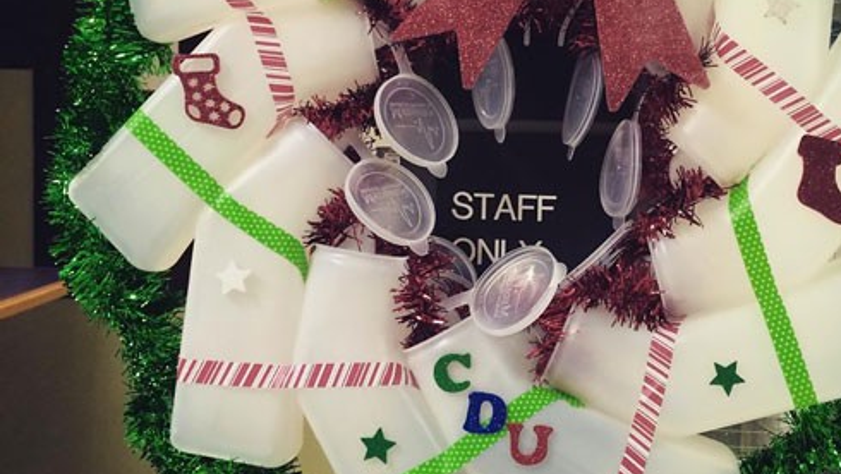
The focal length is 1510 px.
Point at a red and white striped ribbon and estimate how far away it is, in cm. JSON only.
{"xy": [294, 375], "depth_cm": 120.3}
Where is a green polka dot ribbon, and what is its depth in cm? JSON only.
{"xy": [453, 457], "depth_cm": 120.4}
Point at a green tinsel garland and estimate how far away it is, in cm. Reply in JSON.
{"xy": [158, 303], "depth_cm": 126.9}
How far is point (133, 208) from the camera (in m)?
1.222
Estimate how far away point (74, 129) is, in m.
1.253
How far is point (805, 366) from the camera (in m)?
1.180
